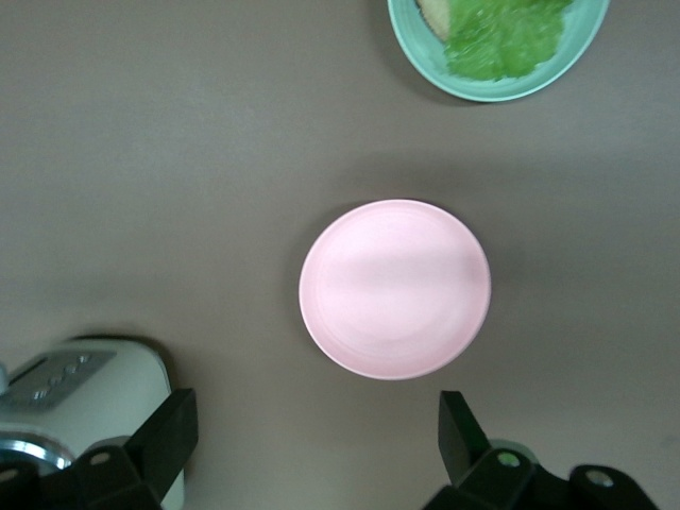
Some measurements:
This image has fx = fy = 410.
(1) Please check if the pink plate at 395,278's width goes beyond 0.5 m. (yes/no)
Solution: No.
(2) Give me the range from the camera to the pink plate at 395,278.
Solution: 44.9 cm.
